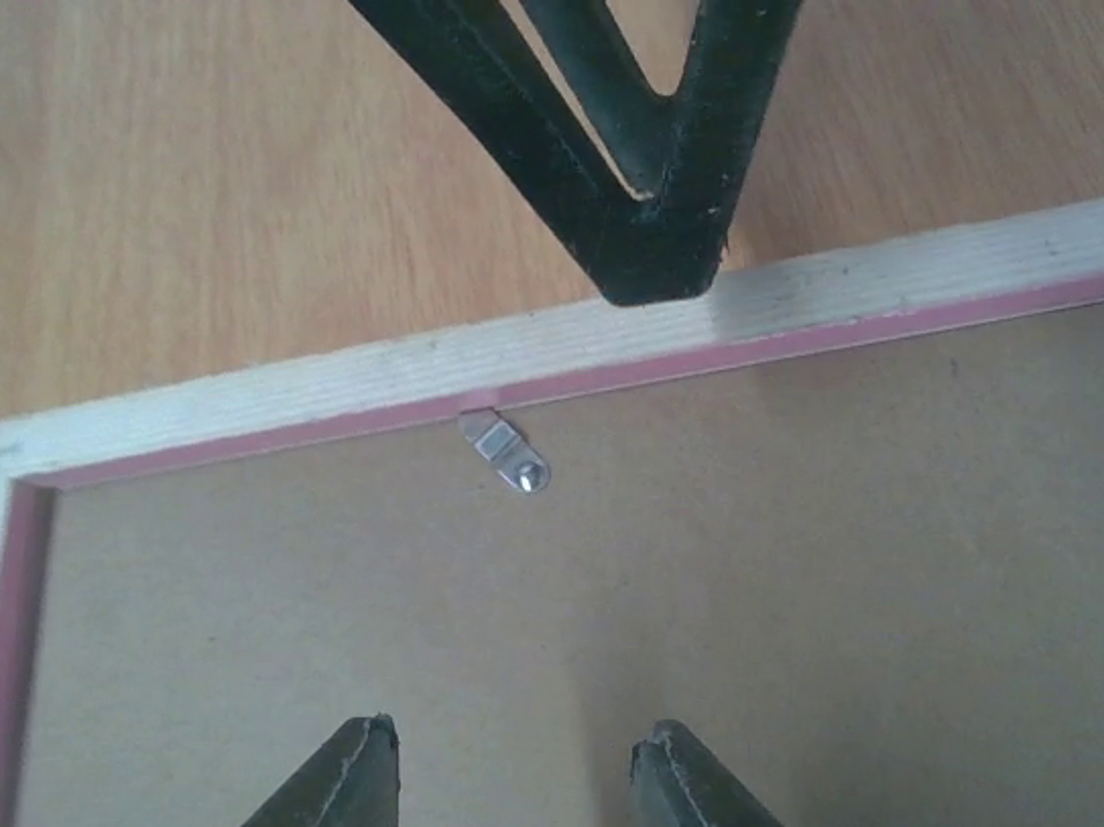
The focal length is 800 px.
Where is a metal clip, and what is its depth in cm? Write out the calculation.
Pixel: (486, 431)
Edge pixels: (471, 413), (541, 488)
Span in pixels = √((541 − 471)² + (488 − 413)²) = 103 px
Physical span ≈ 2.1 cm
Depth = focal length × physical span / span in pixels = 800 × 2.1 / 103 = 16.3 cm
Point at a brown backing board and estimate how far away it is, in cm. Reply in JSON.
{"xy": [875, 563], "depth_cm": 14.1}
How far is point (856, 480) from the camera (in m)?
0.147
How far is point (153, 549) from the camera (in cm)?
17.7
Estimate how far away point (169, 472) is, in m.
0.182
